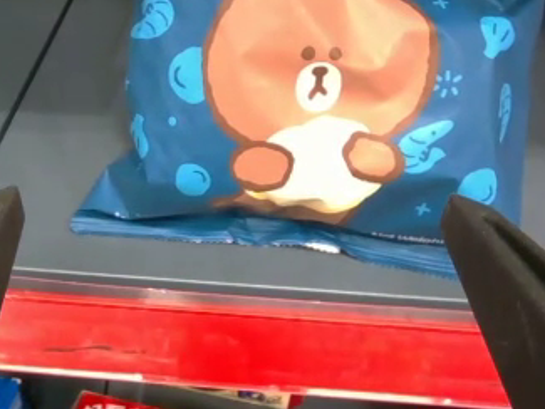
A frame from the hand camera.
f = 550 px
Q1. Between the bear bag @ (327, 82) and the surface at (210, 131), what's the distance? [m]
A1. Approx. 0.041 m

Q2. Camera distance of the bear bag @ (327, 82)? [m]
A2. Approx. 0.181 m

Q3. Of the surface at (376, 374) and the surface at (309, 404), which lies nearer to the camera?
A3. The surface at (376, 374)

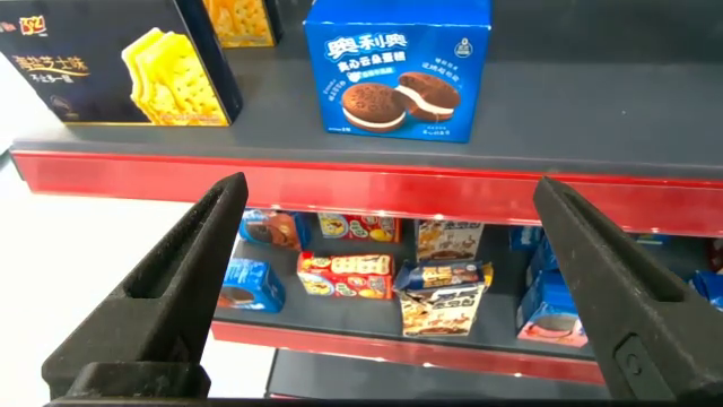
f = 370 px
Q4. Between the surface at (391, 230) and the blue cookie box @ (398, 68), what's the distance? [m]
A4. Approx. 0.436 m

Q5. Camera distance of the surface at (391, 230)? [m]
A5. Approx. 0.651 m

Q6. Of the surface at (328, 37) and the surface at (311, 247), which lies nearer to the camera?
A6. The surface at (328, 37)

